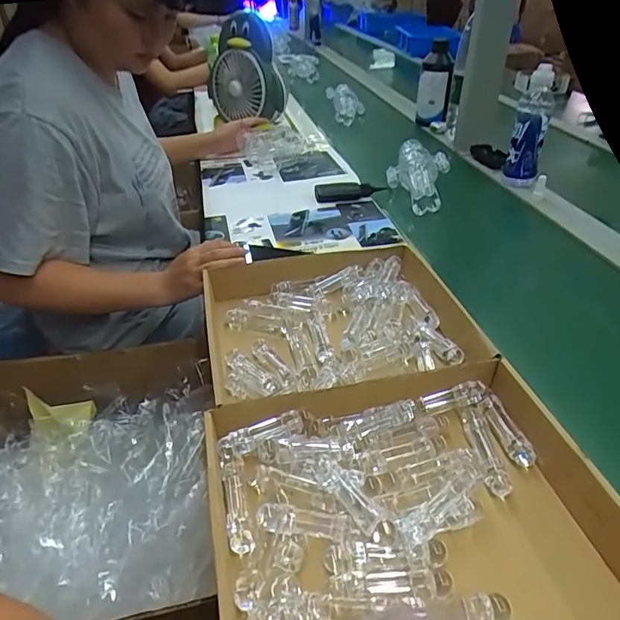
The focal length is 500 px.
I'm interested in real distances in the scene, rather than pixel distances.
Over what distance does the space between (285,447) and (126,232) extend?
58.2 centimetres

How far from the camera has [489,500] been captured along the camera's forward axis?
1.454ft

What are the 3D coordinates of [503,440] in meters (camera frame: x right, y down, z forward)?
(0.192, 0.130, 0.492)

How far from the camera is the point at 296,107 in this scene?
192.5 cm

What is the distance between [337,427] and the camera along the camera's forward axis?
19.20 inches

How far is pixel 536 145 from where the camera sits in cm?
103.6

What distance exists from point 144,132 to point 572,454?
2.924 feet

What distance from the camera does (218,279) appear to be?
0.702 meters

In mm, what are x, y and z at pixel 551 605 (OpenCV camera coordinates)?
(187, 229, 384)

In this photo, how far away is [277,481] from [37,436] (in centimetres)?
42.6

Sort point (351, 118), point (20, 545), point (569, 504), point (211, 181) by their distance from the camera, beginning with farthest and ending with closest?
point (351, 118) > point (211, 181) > point (20, 545) > point (569, 504)

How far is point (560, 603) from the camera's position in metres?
0.385

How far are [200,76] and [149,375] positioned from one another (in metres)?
1.604

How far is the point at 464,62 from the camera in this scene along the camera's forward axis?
49.00 inches

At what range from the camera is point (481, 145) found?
1.265 metres

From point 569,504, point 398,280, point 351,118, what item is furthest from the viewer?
point 351,118

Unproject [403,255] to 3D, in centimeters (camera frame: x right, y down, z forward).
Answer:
(13.9, -8.2, 73.8)

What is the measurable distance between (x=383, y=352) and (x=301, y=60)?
207.2cm

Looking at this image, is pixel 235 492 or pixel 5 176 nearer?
pixel 235 492

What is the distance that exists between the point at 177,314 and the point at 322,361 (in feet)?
1.406

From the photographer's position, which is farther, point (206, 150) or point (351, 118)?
point (351, 118)

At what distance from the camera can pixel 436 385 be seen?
0.520 metres
